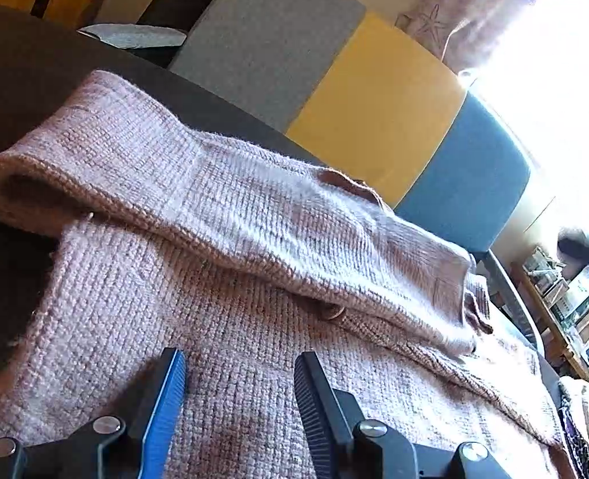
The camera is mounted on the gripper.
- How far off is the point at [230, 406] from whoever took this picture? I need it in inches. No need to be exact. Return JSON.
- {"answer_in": 5}
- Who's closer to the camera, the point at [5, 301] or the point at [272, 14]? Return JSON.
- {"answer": "point at [5, 301]"}
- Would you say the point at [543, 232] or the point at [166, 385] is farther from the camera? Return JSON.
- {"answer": "point at [543, 232]"}
